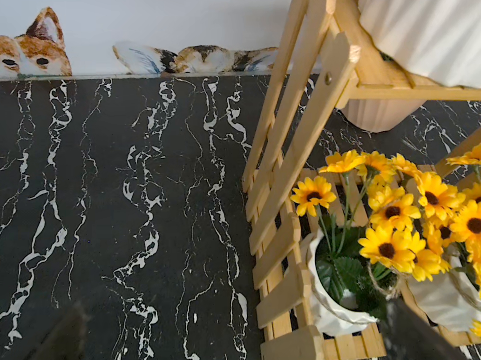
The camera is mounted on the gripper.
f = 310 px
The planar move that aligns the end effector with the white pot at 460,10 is 10 centimeters right and 7 centimeters up.
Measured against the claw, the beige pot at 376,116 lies right.
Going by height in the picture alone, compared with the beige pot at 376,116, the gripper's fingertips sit lower.
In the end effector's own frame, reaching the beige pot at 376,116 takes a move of 21 centimeters right, 9 centimeters down and 37 centimeters forward.
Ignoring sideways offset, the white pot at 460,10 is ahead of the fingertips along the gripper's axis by 8 centimeters.
